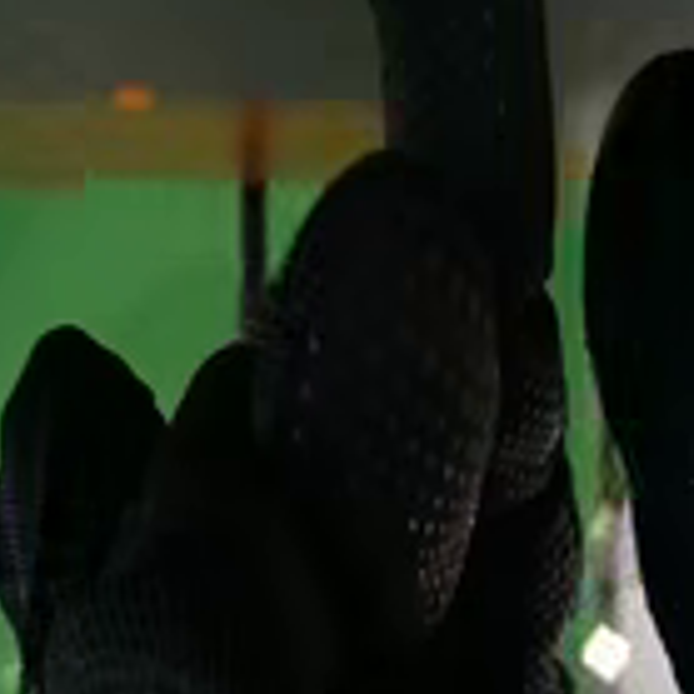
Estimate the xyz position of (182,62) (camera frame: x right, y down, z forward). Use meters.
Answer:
(-0.077, -0.074, 0.266)

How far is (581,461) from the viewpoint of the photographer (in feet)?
4.231

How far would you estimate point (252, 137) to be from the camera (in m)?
0.346

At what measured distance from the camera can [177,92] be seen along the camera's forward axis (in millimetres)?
290

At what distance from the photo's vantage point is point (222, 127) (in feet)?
1.084

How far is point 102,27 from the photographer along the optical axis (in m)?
0.237

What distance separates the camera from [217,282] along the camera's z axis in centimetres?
127.4

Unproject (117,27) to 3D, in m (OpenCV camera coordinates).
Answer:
(-0.096, -0.075, 0.237)

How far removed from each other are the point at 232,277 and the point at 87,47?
1.038 m

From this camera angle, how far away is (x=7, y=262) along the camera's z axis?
3.894ft

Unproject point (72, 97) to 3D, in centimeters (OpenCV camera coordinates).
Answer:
(-14.1, -7.2, 28.9)

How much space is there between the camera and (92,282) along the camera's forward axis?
1224mm

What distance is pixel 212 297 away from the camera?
1273 millimetres
